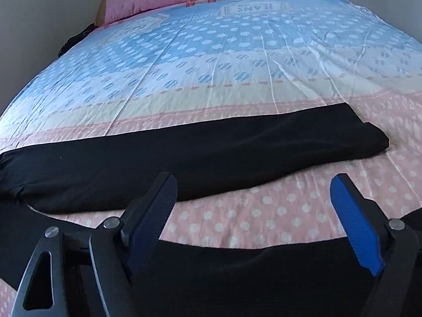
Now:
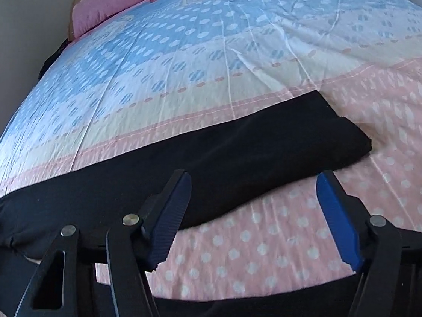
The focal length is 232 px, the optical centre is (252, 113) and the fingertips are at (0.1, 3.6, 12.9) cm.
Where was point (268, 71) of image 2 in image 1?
[305, 83]
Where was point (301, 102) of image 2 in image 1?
[333, 109]
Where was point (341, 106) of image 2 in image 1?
[364, 117]
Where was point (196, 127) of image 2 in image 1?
[244, 115]
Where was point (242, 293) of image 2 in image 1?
[289, 241]
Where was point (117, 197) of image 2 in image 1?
[157, 163]
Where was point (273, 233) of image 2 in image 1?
[314, 196]
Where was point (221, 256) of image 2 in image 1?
[270, 212]
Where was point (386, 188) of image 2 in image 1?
[398, 174]
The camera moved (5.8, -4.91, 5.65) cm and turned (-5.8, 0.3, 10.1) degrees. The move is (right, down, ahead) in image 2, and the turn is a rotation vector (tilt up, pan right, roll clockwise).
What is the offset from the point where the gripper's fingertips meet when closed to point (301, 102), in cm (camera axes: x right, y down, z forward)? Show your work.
Same point in image 1: (333, 109)
Lens distortion: small
Without the rotation = (333, 109) rotated by (5.8, -0.3, -10.1) degrees = (328, 71)
Disparity in y = 71 - 102 = -31 px
Pixels from centre = 71 - 113 = -42 px
Depth = (focal length × move down - pixels from centre × move ahead) / disparity = (232 × (-4.91) - (-42) × 5.65) / (-31) = (-1139.12 - (-237.3)) / (-31) = -901.82 / (-31) = 29.1 cm
Right of the camera = (x - centre x) × depth / focal length = (301 - 252) × 29.1 / 232 = 6.1 cm
Down from the camera = (y - centre y) × depth / focal length = (102 - 113) × 29.1 / 232 = -1.4 cm
From the fingertips = (right, down, depth) - fingertips = (6.1, -1.4, 29.1) - (0.1, 3.6, 12.9) = (6.0, -5.0, 16.2) cm
Between the fingers? no
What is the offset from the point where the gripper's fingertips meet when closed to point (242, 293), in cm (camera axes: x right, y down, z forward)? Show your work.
Same point in image 1: (289, 241)
Lens distortion: too large to triangulate
Estimated depth ≈ 14.0 cm
Right of the camera ≈ -0.8 cm
Down from the camera ≈ 13.9 cm
From the fingertips = (right, down, depth) - fingertips = (-0.8, 13.9, 14.0) - (0.1, 3.6, 12.9) = (-0.9, 10.3, 1.1) cm
Between the fingers? no
